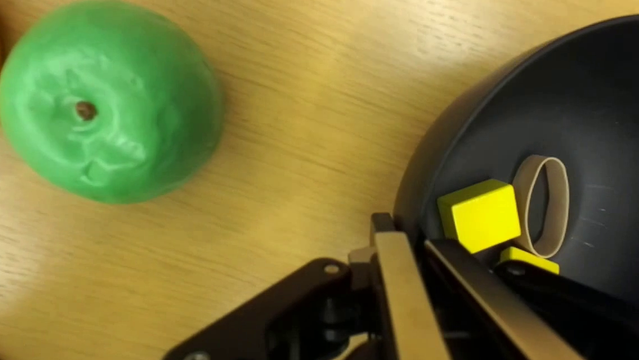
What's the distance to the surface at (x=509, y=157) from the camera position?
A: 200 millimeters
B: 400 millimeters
A
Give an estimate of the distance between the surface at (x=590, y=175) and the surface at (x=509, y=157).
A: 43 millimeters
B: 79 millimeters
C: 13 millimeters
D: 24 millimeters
A
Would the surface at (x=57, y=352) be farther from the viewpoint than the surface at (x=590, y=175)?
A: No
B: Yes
B
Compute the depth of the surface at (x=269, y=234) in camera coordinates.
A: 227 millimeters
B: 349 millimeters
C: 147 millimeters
A
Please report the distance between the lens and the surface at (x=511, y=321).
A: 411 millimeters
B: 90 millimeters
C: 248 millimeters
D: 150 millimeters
B
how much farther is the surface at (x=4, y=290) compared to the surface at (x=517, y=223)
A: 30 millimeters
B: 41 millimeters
A
